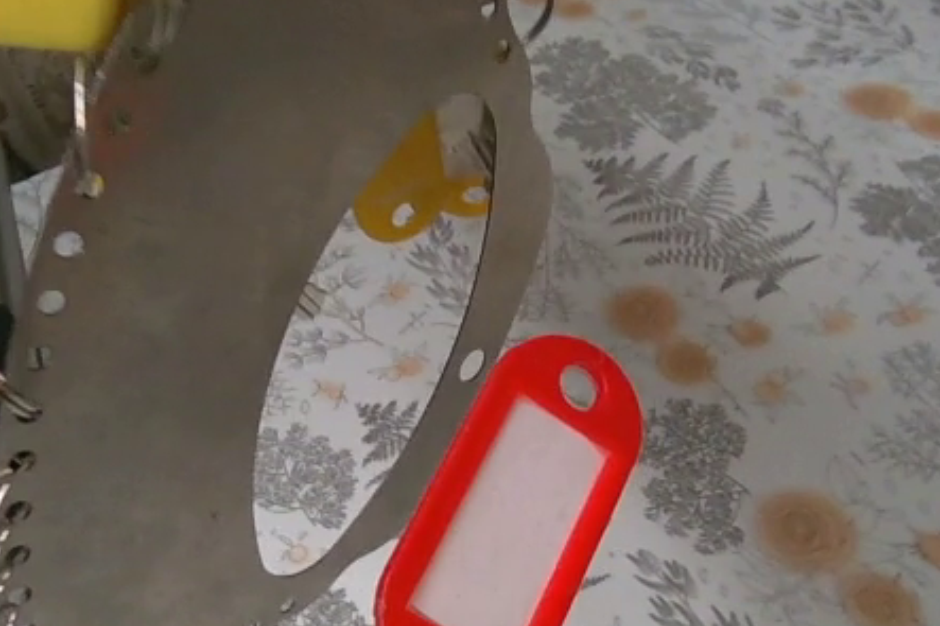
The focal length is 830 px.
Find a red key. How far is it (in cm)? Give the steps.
Pixel: (508, 512)
Endpoints: (431, 481), (591, 560)
Apparent size = √((591 - 431)² + (560 - 481)²) = 178 px
Actual size ≈ 2.2 cm
Depth = focal length · actual size / apparent size = 830 · 2.2 / 178 = 10.3 cm
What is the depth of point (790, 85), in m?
0.554
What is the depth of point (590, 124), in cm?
56.0
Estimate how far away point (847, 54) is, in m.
0.566
